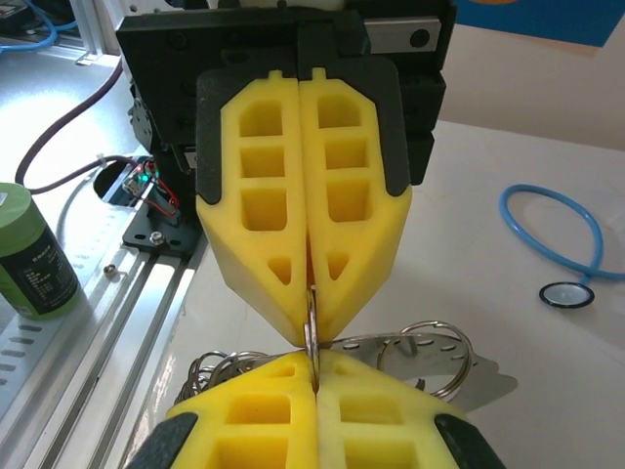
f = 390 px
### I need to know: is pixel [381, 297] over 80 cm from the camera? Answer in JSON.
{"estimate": false}

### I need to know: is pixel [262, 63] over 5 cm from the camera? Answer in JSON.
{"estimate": true}

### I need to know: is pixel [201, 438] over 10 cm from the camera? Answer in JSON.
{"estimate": false}

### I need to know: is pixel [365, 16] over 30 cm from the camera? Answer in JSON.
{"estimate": false}

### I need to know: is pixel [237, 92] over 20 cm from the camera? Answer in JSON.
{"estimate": false}

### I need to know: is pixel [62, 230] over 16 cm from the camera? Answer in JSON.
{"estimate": true}

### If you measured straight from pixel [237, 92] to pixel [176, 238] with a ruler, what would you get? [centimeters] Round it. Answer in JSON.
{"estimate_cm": 31}

